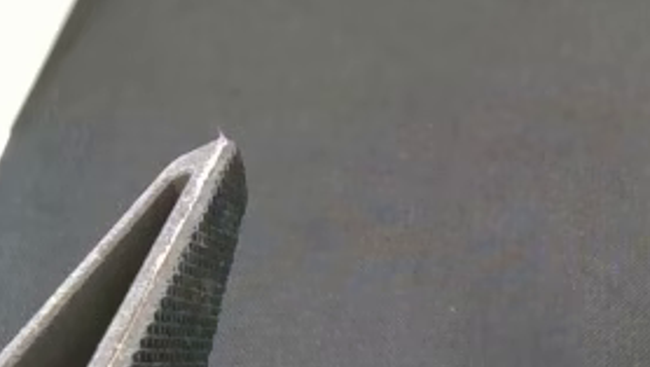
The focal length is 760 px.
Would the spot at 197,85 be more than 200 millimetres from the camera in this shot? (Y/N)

Y

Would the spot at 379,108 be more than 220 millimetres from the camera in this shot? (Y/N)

Y

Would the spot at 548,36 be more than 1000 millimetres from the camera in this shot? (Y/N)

N

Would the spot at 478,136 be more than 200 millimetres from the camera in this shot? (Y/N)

Y

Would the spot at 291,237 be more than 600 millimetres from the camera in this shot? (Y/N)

N

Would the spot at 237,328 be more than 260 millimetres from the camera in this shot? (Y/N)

Y

